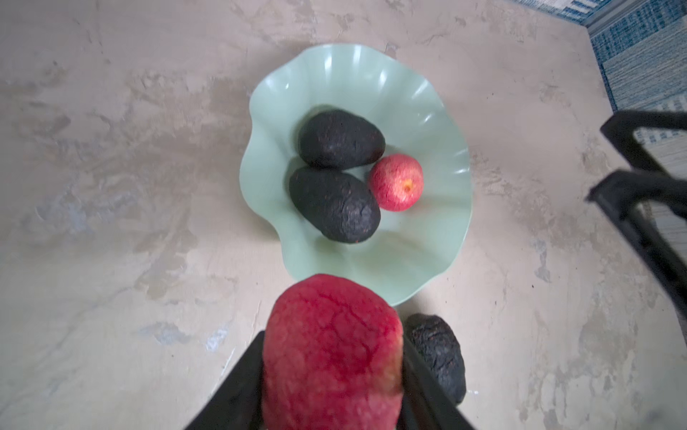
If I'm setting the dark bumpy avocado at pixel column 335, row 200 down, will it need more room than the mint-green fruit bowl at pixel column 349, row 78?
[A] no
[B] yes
A

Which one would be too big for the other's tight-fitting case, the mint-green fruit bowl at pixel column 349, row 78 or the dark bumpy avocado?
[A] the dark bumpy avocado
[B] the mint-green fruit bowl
B

